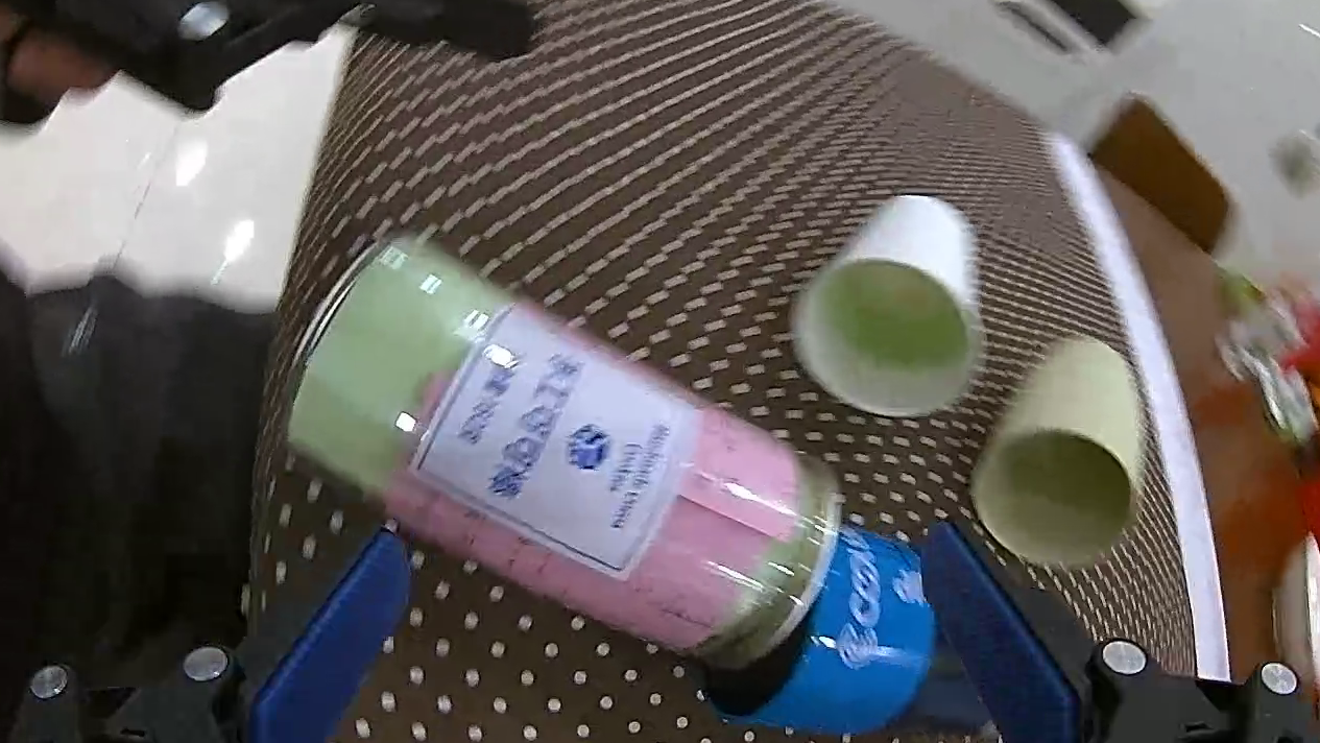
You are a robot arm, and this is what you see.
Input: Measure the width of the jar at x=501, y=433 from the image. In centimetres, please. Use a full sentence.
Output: The real-world width of the jar at x=501, y=433 is close to 5.9cm.
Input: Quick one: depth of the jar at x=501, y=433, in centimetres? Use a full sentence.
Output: The camera is separated from the jar at x=501, y=433 by 12.8cm.
